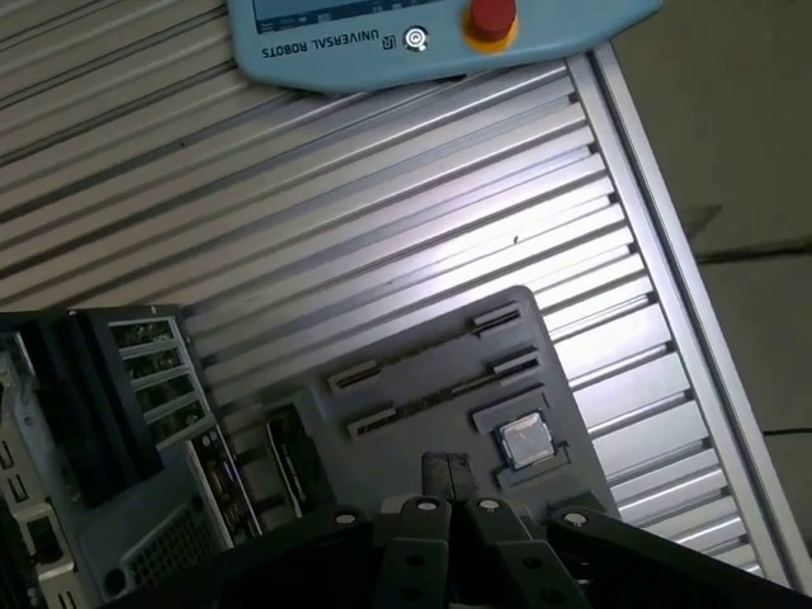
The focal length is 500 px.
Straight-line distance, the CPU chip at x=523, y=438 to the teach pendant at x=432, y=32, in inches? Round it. around 11 in
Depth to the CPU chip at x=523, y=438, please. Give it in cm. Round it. around 36 cm
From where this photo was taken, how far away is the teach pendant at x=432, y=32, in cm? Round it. around 32 cm
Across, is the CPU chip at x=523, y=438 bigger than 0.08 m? no
